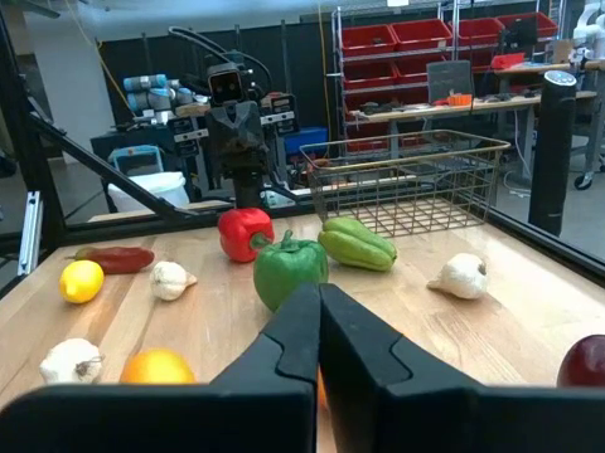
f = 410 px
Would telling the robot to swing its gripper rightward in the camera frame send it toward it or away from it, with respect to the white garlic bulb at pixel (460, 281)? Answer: Toward it
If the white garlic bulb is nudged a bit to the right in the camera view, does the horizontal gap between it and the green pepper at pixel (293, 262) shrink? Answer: No
